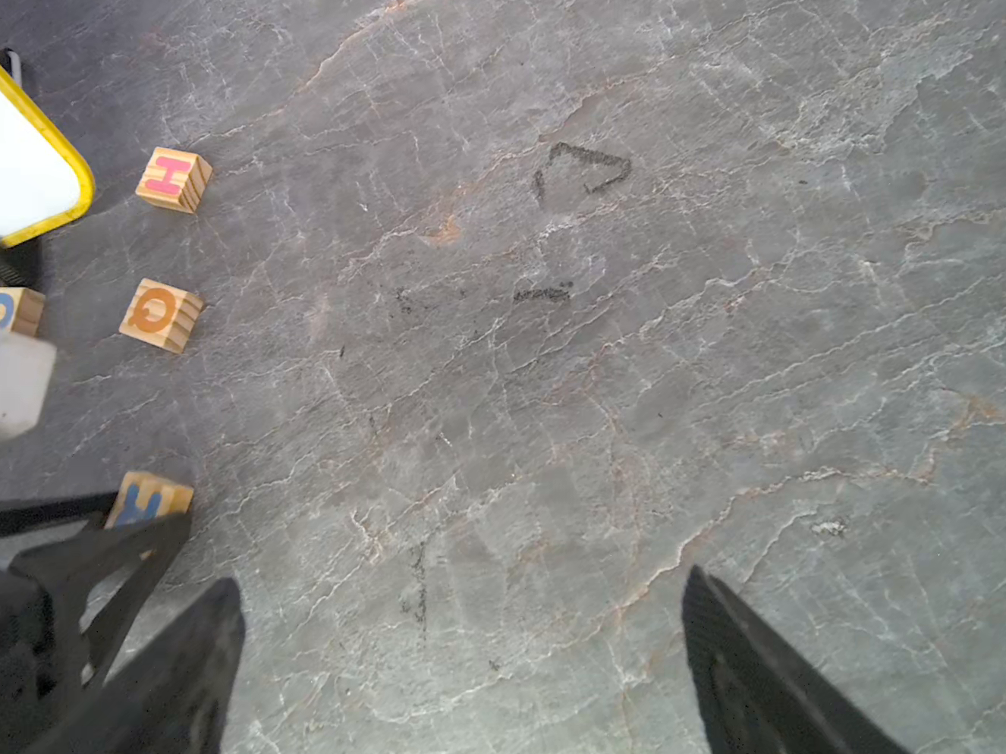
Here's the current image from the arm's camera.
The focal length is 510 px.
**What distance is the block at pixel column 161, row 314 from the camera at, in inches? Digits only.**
10.4

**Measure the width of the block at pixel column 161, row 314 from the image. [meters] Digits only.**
0.034

